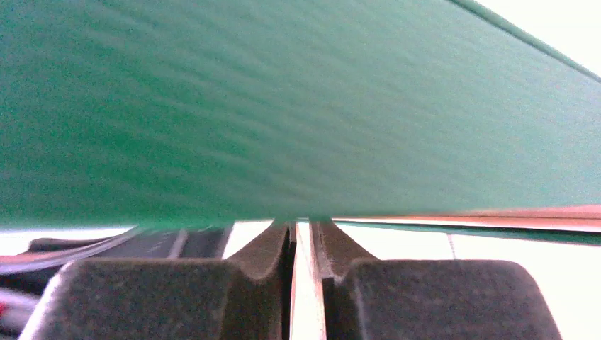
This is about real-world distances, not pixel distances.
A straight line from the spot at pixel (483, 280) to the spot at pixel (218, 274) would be 3 centimeters long.
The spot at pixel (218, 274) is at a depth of 4 centimeters.
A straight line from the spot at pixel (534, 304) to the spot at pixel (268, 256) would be 6 centimeters long.
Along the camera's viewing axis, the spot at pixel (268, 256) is 8 centimeters out.
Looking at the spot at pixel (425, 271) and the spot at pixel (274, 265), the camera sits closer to the spot at pixel (425, 271).
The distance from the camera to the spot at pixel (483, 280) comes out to 3 centimeters.
